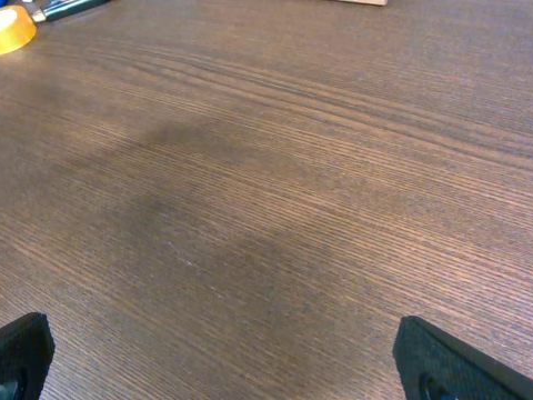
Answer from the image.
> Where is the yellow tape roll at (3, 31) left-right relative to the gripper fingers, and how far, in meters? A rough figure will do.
Best guess: 0.22m to the left.
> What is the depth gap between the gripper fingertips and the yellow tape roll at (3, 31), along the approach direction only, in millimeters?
314mm more.
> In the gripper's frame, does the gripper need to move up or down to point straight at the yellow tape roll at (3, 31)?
Go up.
